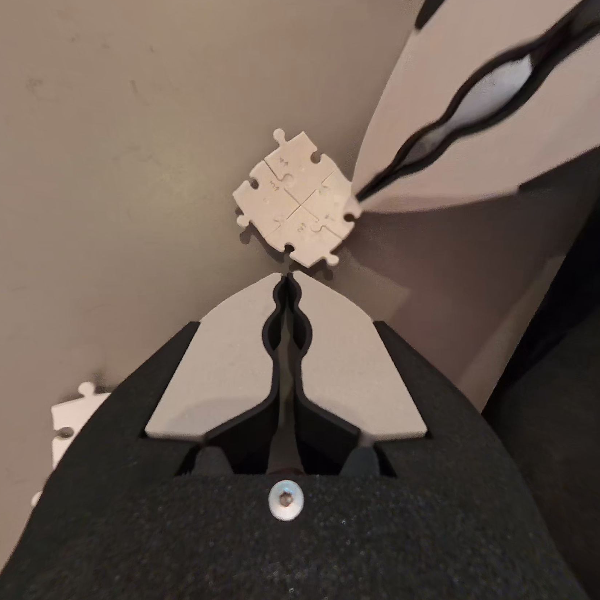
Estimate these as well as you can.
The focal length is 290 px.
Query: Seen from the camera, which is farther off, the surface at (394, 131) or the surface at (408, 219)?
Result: surface at (408, 219)
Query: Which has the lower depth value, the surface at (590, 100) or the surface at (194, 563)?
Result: surface at (194, 563)
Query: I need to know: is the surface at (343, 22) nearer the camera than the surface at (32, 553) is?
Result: nope
